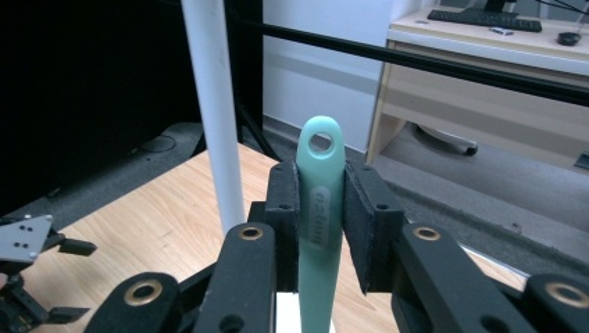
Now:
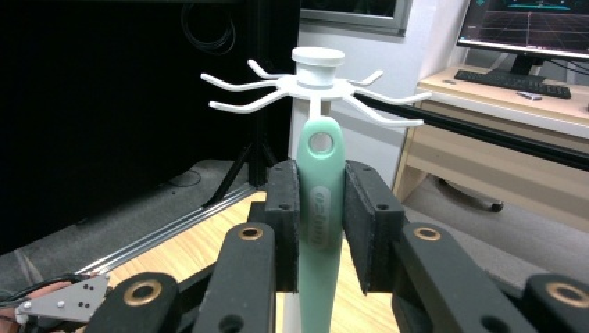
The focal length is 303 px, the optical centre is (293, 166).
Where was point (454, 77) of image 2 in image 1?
[427, 17]
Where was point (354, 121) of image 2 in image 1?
[327, 71]
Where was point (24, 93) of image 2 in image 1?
out of view
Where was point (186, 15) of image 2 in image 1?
out of view
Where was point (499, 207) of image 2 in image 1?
[474, 150]
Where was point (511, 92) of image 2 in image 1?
[484, 28]
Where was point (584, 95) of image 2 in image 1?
[554, 28]
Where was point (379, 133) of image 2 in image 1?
[354, 82]
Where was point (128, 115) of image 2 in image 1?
[86, 78]
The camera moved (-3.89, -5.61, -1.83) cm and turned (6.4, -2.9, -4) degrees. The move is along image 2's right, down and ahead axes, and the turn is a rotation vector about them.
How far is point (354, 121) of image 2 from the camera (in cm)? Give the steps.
Same point in image 1: (327, 71)
Lens distortion: small
Corrected for the turn = (327, 71) rotated by (-6.4, 2.9, 4) degrees = (347, 110)
Shift in y = 110 - 121 = -11 px
Pixels from centre = 110 - 166 = -56 px
Depth = (focal length · move down - pixels from centre · move ahead) / shift = (303 · (-5.61) - (-56) · (-1.83)) / (-11) = (-1699.83 - 102.48) / (-11) = -1802.31 / (-11) = 163.8 cm
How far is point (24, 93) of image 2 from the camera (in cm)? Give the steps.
Same point in image 1: out of view, so can't triangulate
Depth by eye ≈ 104.2 cm
